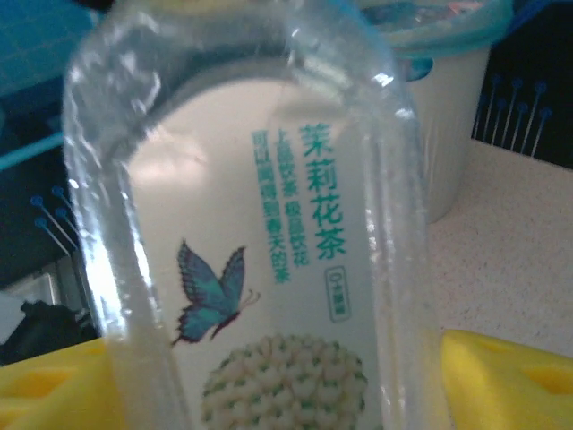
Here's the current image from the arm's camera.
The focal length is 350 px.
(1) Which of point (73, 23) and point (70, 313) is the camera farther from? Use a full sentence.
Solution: Comparing point (73, 23) with point (70, 313), the object at greater depth is point (73, 23).
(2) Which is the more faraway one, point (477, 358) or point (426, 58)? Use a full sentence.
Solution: Of the pair point (477, 358) and point (426, 58), the one farther out is point (426, 58).
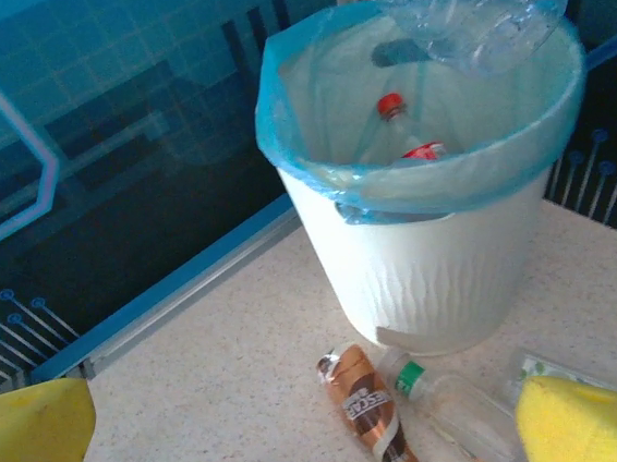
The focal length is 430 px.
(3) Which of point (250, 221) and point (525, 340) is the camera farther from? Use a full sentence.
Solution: Comparing point (250, 221) with point (525, 340), the object at greater depth is point (250, 221).
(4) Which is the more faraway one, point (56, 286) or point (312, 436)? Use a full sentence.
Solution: Of the pair point (56, 286) and point (312, 436), the one farther out is point (56, 286).
